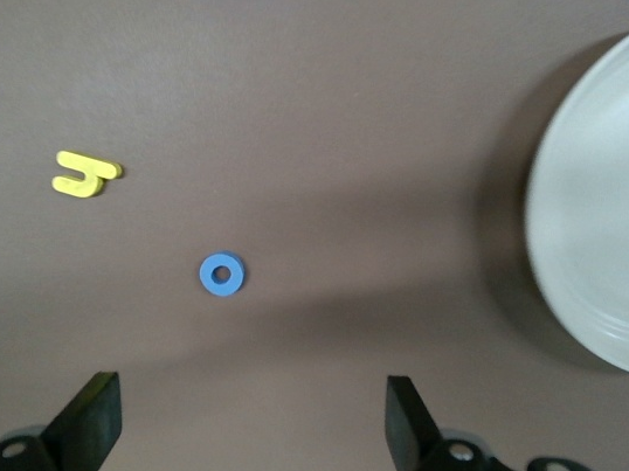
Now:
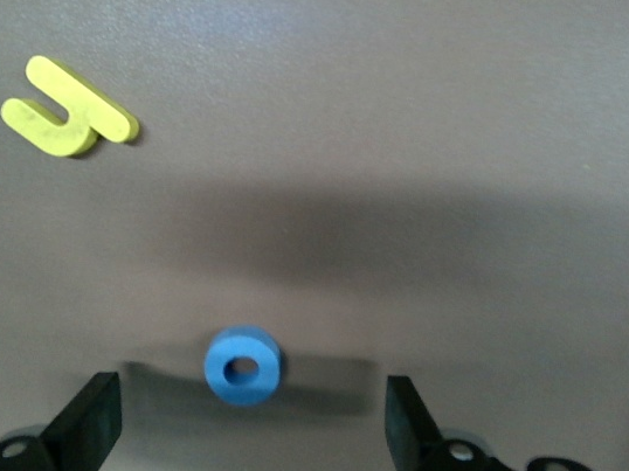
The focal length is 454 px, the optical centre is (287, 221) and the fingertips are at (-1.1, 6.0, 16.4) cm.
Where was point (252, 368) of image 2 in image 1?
[227, 273]
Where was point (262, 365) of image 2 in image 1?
[229, 268]
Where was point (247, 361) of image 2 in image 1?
[223, 270]
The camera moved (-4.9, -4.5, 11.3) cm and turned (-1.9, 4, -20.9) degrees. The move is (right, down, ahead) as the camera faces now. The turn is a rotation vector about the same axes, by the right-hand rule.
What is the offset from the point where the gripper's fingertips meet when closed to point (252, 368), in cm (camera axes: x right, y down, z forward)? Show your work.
Same point in image 1: (227, 273)
Lens distortion: small
Corrected for the turn = (227, 273) rotated by (1.9, -4, 20.9) degrees = (183, 228)
Shift in y = 228 - 368 = -140 px
Pixels from centre = 228 - 221 = 7 px
Depth = (focal length * move down - pixels from centre * move ahead) / shift = (454 * (-4.5) - 7 * 11.3) / (-140) = (-2043 - 79.1) / (-140) = -2122.1 / (-140) = 15.2 cm
Right of the camera = (x - centre x) * depth / focal length = (252 - 287) * 15.2 / 454 = -1.2 cm
Down from the camera = (y - centre y) * depth / focal length = (368 - 221) * 15.2 / 454 = 4.9 cm
Offset = (right, down, depth) - fingertips = (-1.2, 4.9, 15.2) - (-1.1, 6.0, 16.4) = (-0.1, -1.1, -1.2) cm
Between the fingers? maybe
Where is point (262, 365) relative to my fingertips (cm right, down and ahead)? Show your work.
Same point in image 1: (229, 268)
Lens distortion: small
Corrected for the turn = (229, 268) rotated by (1.9, -4, 20.9) degrees = (187, 224)
Shift in y = 224 - 365 = -141 px
Pixels from centre = 224 - 221 = 3 px
Depth = (focal length * move down - pixels from centre * move ahead) / shift = (454 * (-4.5) - 3 * 11.3) / (-141) = (-2043 - 33.9) / (-141) = -2076.9 / (-141) = 14.7 cm
Right of the camera = (x - centre x) * depth / focal length = (262 - 287) * 14.7 / 454 = -0.8 cm
Down from the camera = (y - centre y) * depth / focal length = (365 - 221) * 14.7 / 454 = 4.7 cm
Offset = (right, down, depth) - fingertips = (-0.8, 4.7, 14.7) - (-1.1, 6.0, 16.4) = (0.3, -1.3, -1.7) cm
Between the fingers? maybe
